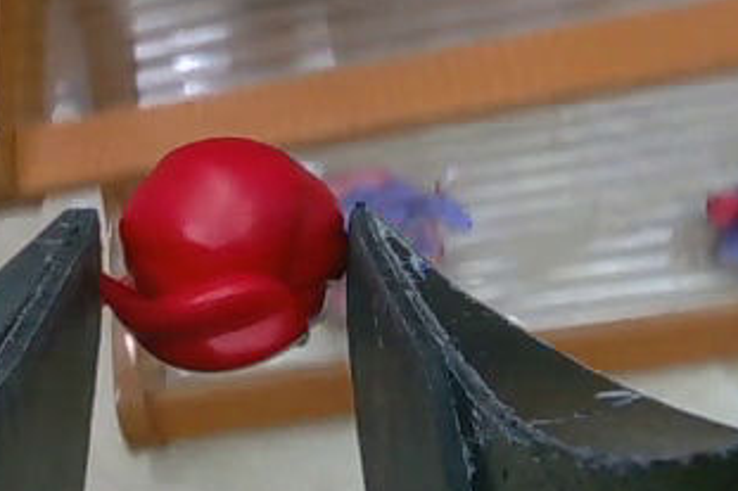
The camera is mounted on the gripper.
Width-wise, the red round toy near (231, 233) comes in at 1.2 in.
